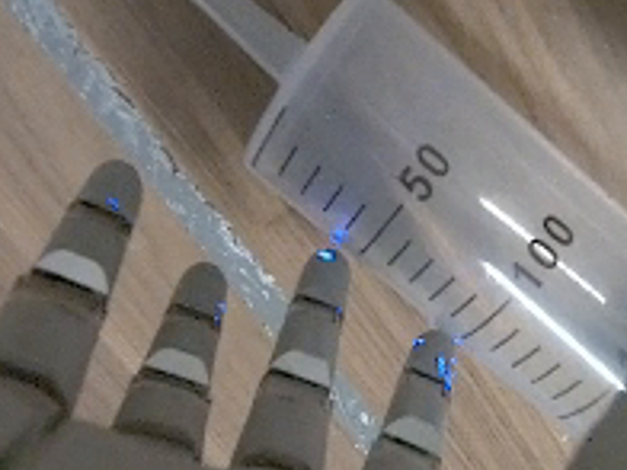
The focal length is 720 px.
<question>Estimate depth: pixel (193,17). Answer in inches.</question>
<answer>~8.0 in</answer>
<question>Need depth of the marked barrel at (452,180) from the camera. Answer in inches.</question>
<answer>~5.7 in</answer>
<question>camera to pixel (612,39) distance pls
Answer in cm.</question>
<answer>~15.7 cm</answer>
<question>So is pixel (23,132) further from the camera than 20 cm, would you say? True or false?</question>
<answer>true</answer>
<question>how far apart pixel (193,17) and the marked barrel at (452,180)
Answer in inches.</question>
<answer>~3.7 in</answer>
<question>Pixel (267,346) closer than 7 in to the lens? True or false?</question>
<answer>false</answer>
